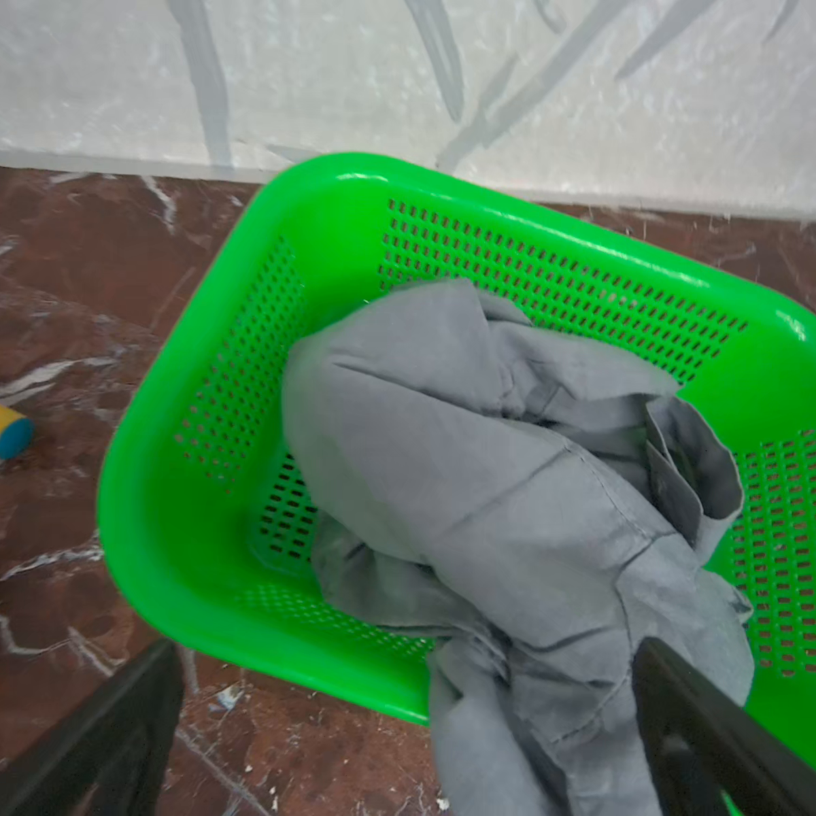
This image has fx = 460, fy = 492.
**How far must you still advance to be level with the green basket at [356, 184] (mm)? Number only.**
250

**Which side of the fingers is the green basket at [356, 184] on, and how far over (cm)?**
2.7 to the left

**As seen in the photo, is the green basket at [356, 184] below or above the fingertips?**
above

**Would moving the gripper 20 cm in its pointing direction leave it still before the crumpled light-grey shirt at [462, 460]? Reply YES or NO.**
NO

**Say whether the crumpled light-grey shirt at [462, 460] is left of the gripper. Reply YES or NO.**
NO

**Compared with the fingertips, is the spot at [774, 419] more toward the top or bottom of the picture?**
top

